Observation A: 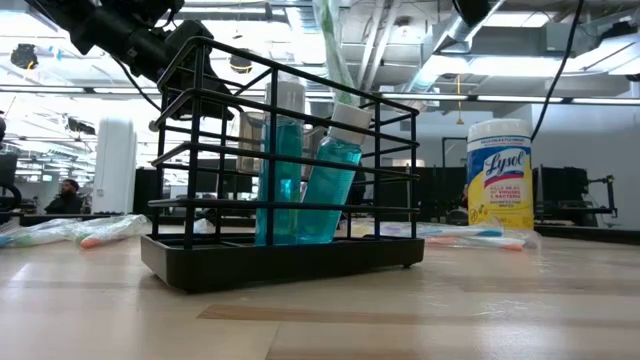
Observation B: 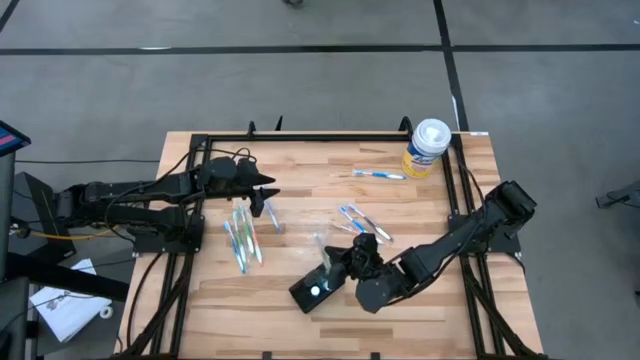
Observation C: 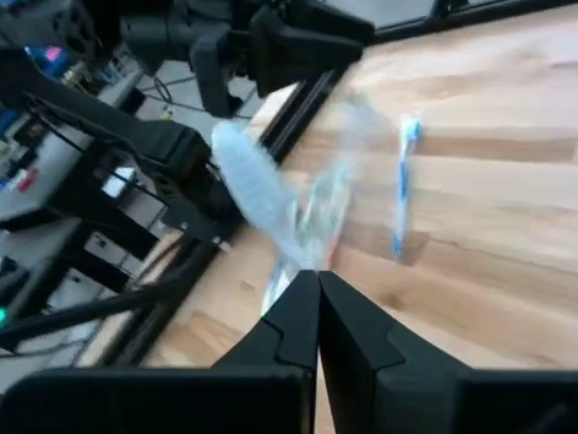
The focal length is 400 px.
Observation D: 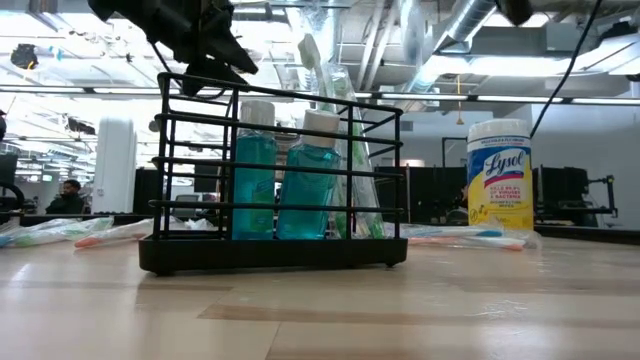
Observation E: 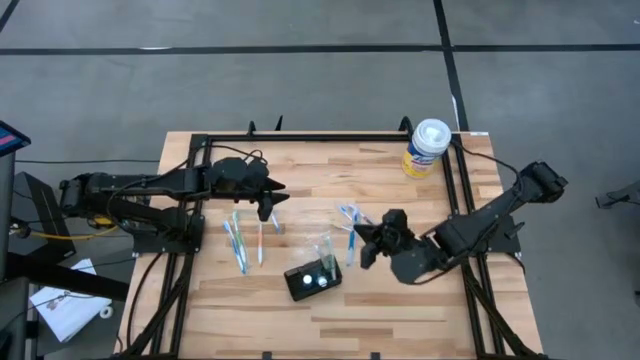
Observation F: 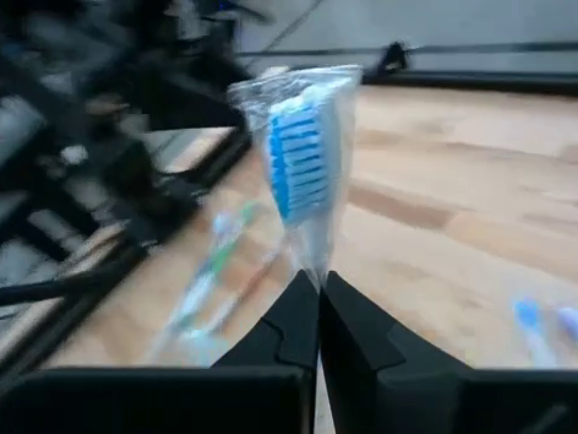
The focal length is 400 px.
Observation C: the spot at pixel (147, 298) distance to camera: 515 millimetres
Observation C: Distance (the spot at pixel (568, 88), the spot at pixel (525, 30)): 128 millimetres
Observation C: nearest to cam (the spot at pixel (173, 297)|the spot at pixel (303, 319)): the spot at pixel (303, 319)
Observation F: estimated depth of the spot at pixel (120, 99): 275 millimetres
